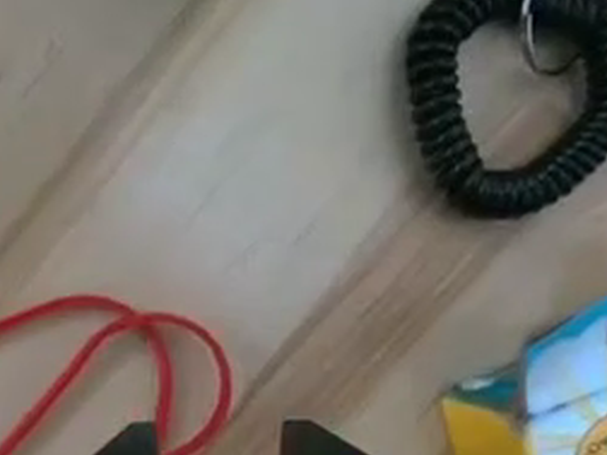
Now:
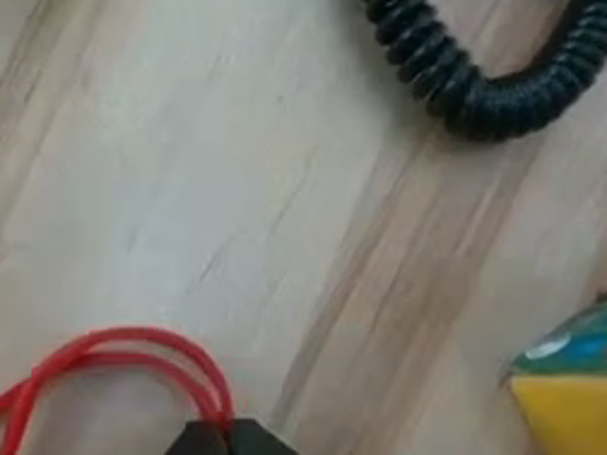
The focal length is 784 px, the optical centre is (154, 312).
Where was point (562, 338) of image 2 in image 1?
[490, 379]
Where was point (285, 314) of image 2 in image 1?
[286, 307]
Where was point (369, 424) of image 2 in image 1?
[326, 404]
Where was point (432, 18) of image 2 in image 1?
[458, 114]
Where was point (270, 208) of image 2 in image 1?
[296, 226]
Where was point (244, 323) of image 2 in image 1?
[253, 307]
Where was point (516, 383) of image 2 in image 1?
[445, 403]
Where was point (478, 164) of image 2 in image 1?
[466, 231]
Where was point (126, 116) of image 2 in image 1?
[206, 133]
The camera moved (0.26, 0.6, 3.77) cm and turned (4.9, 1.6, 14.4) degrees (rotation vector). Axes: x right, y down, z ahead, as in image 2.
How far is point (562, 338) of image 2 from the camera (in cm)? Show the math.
Same point in image 1: (490, 379)
Lens distortion: small
Without the rotation = (490, 379) rotated by (-4.9, -1.6, -14.4) degrees = (481, 362)
Disparity in x = 481 - 562 = -81 px
Pixels from centre = 481 - 154 = 327 px
Depth = (focal length * move right - pixels from centre * move ahead) / disparity = (784 * 0.26 - 327 * 3.77) / (-81) = (203.84 - 1232.79) / (-81) = -1028.95 / (-81) = 12.7 cm
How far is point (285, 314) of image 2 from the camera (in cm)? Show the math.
Same point in image 1: (286, 307)
Lens distortion: small
Without the rotation = (286, 307) rotated by (-4.9, -1.6, -14.4) degrees = (267, 343)
Disparity in y = 343 - 314 = 29 px
Pixels from centre = 343 - 312 = 31 px
Depth = (focal length * move down - pixels from centre * move ahead) / disparity = (784 * 0.6 - 31 * 3.77) / 29 = (470.4 - 116.87) / 29 = 353.53 / 29 = 12.2 cm
